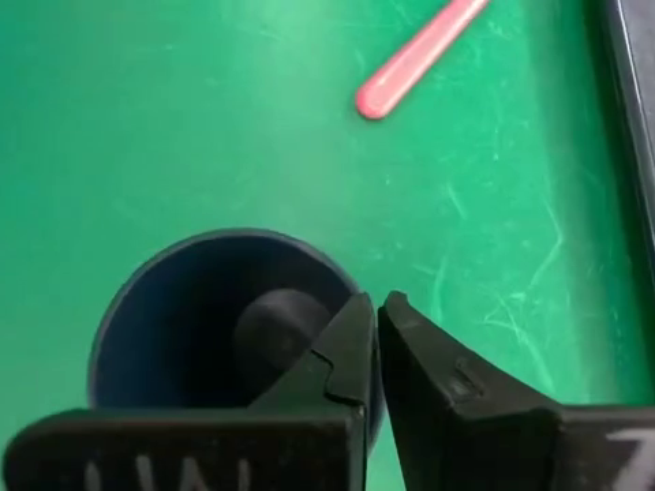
1. For this image, determine the depth of point column 264, row 469.
1. 6.6 centimetres
2. 3.5 centimetres
2
2. For this image, determine the depth of point column 420, row 105.
1. 23.8 centimetres
2. 44.7 centimetres
1
3. For this image, determine the depth of point column 350, row 272.
1. 41.1 centimetres
2. 12.9 centimetres
3. 23.0 centimetres
3
4. For this image, determine the depth of point column 251, row 101.
1. 11.1 centimetres
2. 24.2 centimetres
2
5. For this image, determine the depth of point column 456, row 216.
1. 15.3 centimetres
2. 23.0 centimetres
2
